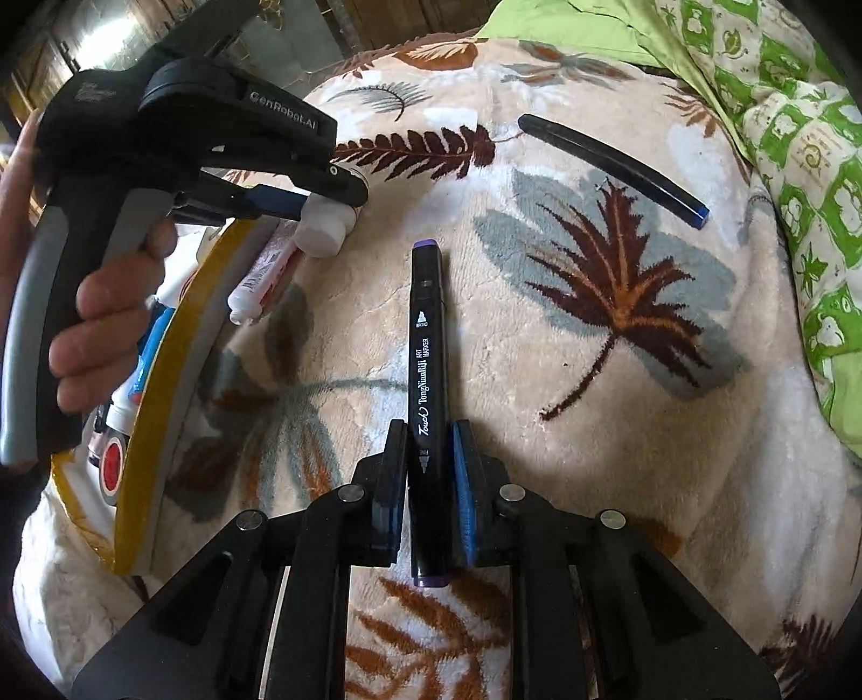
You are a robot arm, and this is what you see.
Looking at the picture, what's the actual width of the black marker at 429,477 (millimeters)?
14 millimeters
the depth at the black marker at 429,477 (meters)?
0.108 meters
